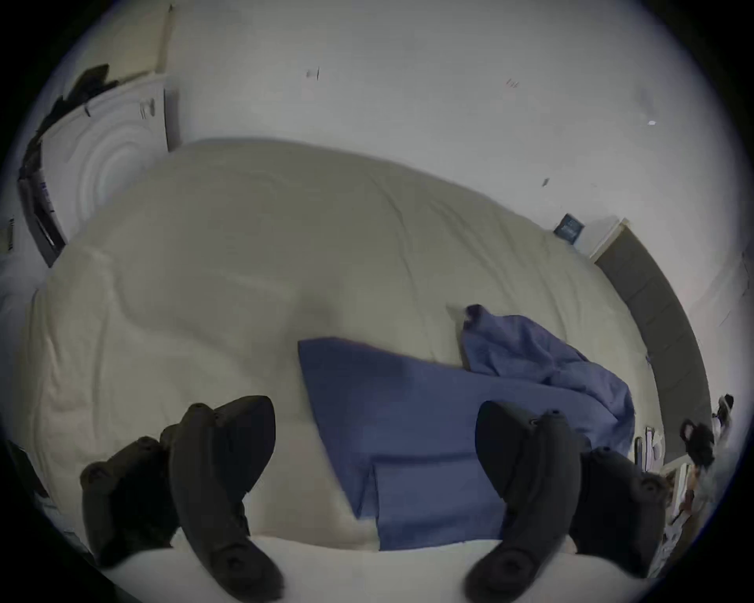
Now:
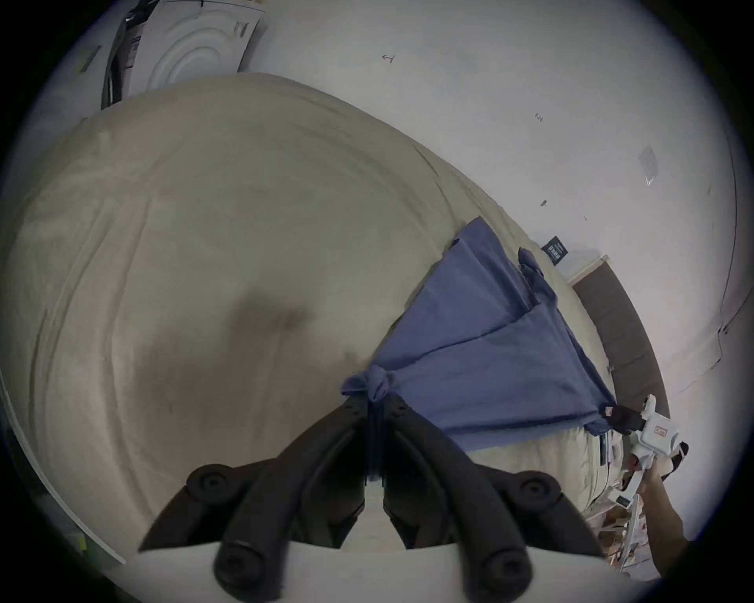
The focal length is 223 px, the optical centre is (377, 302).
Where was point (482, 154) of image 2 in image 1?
[462, 144]
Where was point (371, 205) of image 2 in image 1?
[282, 426]
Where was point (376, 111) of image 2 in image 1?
[321, 134]
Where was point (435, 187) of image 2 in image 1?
[398, 264]
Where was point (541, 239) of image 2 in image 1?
[552, 222]
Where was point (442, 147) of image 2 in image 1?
[411, 151]
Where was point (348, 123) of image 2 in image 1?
[265, 197]
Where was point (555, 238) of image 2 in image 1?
[567, 216]
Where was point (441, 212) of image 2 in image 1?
[405, 336]
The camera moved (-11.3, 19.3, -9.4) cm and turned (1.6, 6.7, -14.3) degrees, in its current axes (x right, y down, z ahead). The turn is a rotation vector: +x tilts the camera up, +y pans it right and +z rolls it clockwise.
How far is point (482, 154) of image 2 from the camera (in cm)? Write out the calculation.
Same point in image 1: (462, 144)
Lens distortion: too large to triangulate
Estimated depth ≈ 76.4 cm
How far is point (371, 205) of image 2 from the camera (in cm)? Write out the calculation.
Same point in image 1: (282, 426)
Lens distortion: too large to triangulate
Estimated depth ≈ 23.7 cm
